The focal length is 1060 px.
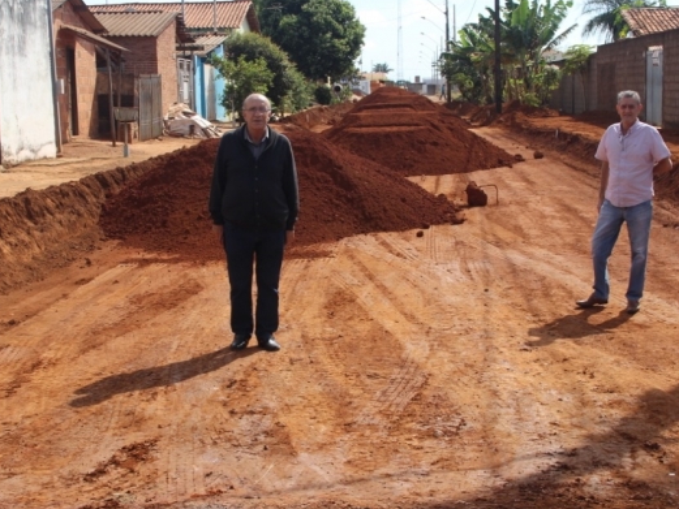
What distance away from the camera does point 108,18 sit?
3901 centimetres

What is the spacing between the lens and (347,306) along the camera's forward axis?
9.34 metres

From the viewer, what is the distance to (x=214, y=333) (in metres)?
8.39

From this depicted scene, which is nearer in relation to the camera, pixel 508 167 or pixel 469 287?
pixel 469 287

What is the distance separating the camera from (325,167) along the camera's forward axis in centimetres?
1530

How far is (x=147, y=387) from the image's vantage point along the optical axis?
690 centimetres

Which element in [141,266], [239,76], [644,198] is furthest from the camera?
[239,76]

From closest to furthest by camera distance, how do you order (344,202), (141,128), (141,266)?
(141,266) → (344,202) → (141,128)

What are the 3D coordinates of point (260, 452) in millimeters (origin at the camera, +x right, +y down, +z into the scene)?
(-425, 1060, 5632)

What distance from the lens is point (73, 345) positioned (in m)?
8.16

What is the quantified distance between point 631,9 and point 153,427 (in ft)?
139

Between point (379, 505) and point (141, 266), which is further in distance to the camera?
point (141, 266)

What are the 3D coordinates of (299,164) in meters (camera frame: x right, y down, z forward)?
(-0.59, -1.30, 15.37)

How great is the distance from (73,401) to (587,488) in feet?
10.9

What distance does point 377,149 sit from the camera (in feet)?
80.2

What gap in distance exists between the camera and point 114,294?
10190mm

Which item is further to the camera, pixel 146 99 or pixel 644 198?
pixel 146 99

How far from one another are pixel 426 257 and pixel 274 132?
447 centimetres

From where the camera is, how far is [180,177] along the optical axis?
589 inches

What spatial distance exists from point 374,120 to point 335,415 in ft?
73.2

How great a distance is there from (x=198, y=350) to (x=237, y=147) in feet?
5.04

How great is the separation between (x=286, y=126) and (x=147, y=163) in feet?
25.6

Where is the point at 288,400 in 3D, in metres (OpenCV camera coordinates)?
(-0.32, 0.91, 6.57)
